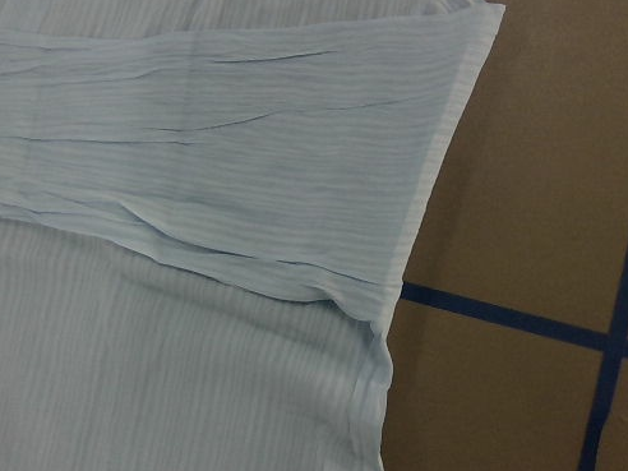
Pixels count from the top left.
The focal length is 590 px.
The spot at column 149, row 147 appears at a camera distance of 346 millimeters.
The image puts the spot at column 365, row 455 at a depth of 327 millimeters.
Along the camera's viewing axis, the spot at column 151, row 225 is 339 millimeters out.
Looking through the camera, the spot at column 433, row 102 is about 333 millimeters away.
The z-distance from the camera to the spot at column 381, row 204 is 331 millimeters.
The camera's distance to the spot at column 455, row 40 comes out to 335 millimeters.
